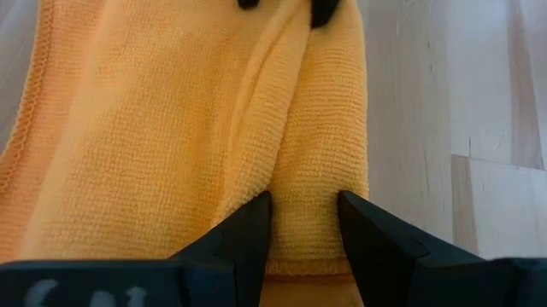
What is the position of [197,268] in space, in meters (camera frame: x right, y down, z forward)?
(-0.011, 0.016, 0.039)

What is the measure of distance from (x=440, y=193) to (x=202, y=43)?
128mm

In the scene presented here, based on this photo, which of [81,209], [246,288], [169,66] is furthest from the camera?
[169,66]

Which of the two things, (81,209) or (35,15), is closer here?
(81,209)

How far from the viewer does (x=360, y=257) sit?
0.274ft

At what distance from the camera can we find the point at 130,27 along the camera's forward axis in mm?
131

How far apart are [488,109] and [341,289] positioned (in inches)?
4.20

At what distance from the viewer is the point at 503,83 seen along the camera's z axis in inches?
5.19

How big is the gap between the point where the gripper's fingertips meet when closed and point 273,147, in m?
0.025

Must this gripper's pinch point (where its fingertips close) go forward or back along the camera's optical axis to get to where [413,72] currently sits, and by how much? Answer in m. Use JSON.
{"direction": "forward", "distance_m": 0.023}

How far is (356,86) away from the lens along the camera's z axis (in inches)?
4.66

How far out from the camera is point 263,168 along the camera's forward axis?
0.109m

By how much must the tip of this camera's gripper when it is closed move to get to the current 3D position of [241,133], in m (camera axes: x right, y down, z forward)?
(-0.024, -0.028, 0.005)

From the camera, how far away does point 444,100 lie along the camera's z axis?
0.129 metres

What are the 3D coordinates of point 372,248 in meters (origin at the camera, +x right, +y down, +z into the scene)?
(0.026, 0.025, 0.075)

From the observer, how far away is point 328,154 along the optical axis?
11.0 centimetres

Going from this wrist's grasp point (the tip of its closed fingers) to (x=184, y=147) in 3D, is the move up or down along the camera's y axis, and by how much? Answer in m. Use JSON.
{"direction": "up", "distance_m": 0.023}

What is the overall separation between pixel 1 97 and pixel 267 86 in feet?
0.395

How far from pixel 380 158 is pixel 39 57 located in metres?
0.167

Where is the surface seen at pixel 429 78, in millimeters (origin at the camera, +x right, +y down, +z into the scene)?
(74, -37, 132)

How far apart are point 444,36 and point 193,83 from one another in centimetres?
12.7

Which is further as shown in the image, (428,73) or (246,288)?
(428,73)

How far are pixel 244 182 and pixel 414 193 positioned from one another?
72mm

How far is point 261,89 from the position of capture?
0.118m

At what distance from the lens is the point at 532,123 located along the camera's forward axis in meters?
0.126

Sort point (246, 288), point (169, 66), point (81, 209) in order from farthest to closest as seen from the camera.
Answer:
1. point (169, 66)
2. point (81, 209)
3. point (246, 288)
